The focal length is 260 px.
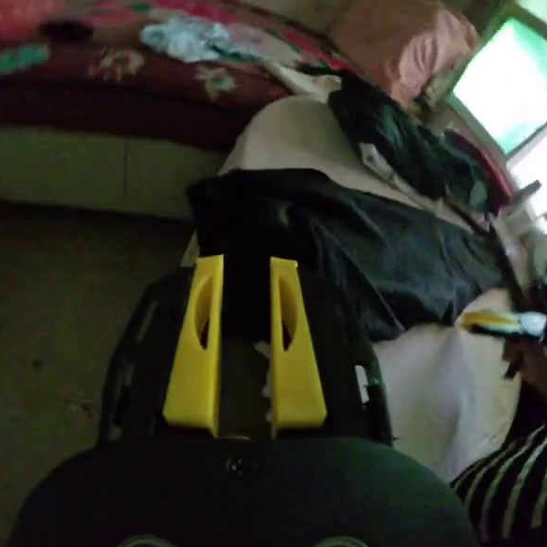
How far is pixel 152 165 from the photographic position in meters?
0.96

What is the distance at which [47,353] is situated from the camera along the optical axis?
88.4 cm

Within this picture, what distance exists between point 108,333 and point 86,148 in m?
0.82

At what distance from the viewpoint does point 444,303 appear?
25.05 inches

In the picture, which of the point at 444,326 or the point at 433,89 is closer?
the point at 444,326

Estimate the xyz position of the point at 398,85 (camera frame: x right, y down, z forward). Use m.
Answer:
(1.260, -1.792, 2.038)

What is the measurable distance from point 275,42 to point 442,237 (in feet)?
5.87

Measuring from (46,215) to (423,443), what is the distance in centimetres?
183.9

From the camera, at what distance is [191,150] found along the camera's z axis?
0.94 m

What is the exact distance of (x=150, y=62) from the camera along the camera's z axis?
72.1 centimetres

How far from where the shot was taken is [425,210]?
84.1cm

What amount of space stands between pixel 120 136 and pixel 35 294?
862 mm

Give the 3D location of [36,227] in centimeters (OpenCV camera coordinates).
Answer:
(-127.1, -24.0, 104.7)

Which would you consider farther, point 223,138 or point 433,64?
point 433,64

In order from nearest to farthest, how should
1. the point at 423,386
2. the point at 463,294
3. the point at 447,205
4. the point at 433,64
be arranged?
the point at 423,386, the point at 463,294, the point at 447,205, the point at 433,64

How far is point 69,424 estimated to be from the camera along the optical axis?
0.81 metres

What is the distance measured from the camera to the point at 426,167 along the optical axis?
2.741 feet

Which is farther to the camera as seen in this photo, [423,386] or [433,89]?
[433,89]

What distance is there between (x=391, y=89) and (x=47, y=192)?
112.25 inches

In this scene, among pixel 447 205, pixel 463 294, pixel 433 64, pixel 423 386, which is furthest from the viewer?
pixel 433 64

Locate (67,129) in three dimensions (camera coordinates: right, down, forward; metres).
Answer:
(-0.751, -0.529, 0.694)

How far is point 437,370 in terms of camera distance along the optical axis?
0.58m

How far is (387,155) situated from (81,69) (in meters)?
1.04
